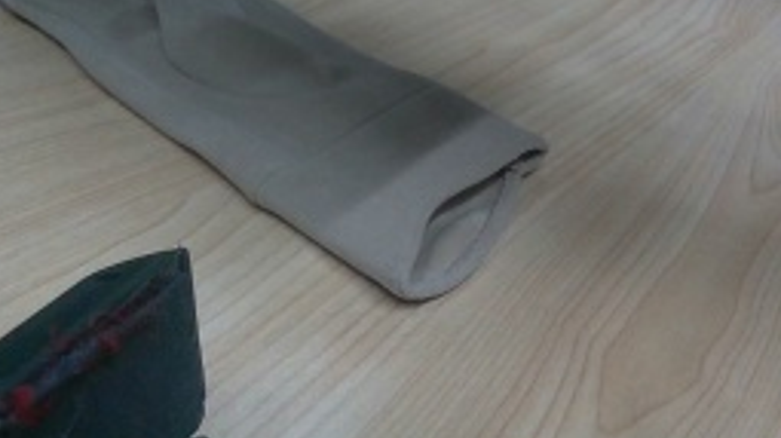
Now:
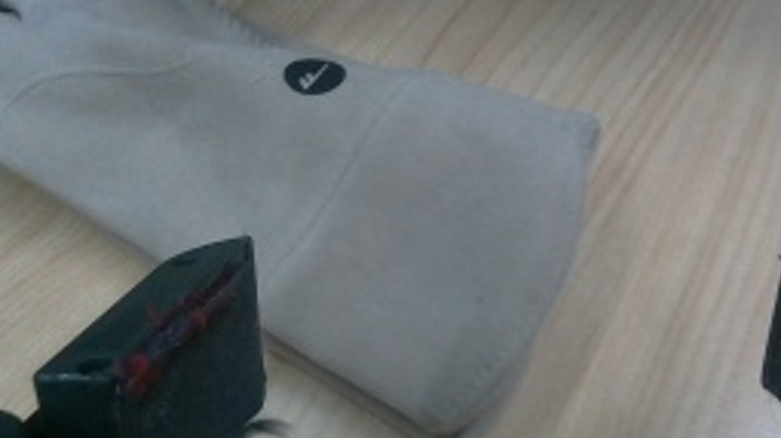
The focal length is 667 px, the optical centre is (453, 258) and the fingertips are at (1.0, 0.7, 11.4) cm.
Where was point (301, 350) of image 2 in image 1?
[287, 219]
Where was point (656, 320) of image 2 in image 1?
[586, 262]
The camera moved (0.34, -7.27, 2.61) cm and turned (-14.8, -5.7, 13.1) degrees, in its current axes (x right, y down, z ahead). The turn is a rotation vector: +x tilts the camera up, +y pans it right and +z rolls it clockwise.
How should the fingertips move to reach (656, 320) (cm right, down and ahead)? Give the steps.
In image 1: (586, 262)
Lens distortion: small
With the camera's turn undone = (586, 262) rotated by (14.8, 5.7, -13.1) degrees = (640, 44)
Disparity in y = 44 − 320 = -276 px
Pixels from centre = 44 − 258 = -214 px
Depth = (focal length × move down − pixels from centre × move ahead) ÷ disparity = (667 × (-7.27) − (-214) × 2.61) ÷ (-276) = (-4849.09 − (-558.54)) ÷ (-276) = -4290.55 ÷ (-276) = 15.5 cm
Right of the camera = (x − centre x) × depth ÷ focal length = (656 − 453) × 15.5 ÷ 667 = 4.7 cm
Down from the camera = (y − centre y) × depth ÷ focal length = (320 − 258) × 15.5 ÷ 667 = 1.4 cm
From the fingertips = (right, down, depth) − fingertips = (4.7, 1.4, 15.5) − (1.0, 0.7, 11.4) = (3.7, 0.7, 4.1) cm
Is that point where the fingertips would close? no
